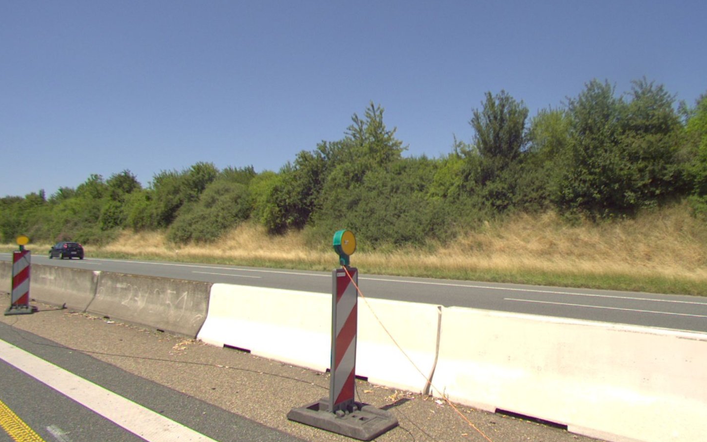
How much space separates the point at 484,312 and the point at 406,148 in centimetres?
3142

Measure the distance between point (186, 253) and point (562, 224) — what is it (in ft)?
98.2

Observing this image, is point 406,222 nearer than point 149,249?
Yes

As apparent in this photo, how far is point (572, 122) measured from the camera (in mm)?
26780

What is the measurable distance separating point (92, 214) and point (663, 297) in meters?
73.6

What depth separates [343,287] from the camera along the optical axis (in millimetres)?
18192

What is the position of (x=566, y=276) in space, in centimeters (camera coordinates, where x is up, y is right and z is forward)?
(-230, 912, 2039)

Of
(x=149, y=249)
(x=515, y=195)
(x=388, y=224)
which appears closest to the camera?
(x=515, y=195)

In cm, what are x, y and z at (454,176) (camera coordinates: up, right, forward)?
(294, 690, 3311)

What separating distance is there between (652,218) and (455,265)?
34.2 ft

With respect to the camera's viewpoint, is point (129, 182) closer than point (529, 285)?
No

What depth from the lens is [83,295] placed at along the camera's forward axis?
10.3 metres

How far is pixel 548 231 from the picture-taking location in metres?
26.9

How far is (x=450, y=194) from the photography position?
105 ft

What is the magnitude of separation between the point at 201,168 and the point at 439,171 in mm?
33496

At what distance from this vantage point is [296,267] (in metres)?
31.9

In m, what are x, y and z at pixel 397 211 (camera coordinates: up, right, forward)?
(0.59, 3.03, 32.98)

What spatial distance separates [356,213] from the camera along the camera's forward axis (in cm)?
3587

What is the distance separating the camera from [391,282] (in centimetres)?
2133

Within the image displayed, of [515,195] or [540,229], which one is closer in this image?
[540,229]

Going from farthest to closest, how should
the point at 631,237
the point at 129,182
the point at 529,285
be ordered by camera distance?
the point at 129,182
the point at 631,237
the point at 529,285

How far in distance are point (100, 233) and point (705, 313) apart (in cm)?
6764

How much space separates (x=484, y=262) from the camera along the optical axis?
2349 centimetres
